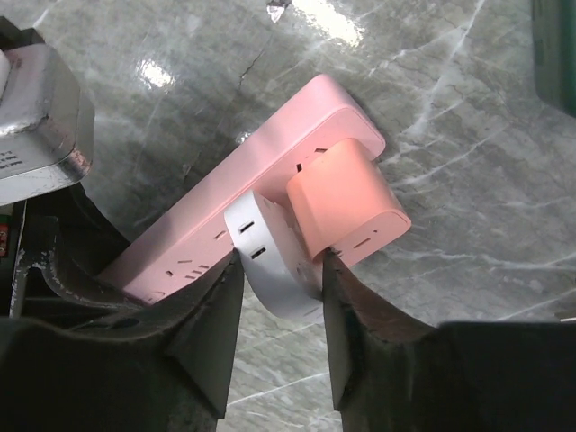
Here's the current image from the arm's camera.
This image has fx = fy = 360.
If the arm adds an item to the right end of the row formed by the salmon-orange plug located at <346, 207> and the pink socket strip, which one does it go next to, the pink socket strip or the salmon-orange plug located at <346, 207>?
=> the salmon-orange plug
Would it be wrong to say the gripper is to the left of the pink socket strip in the wrist camera image?
=> yes
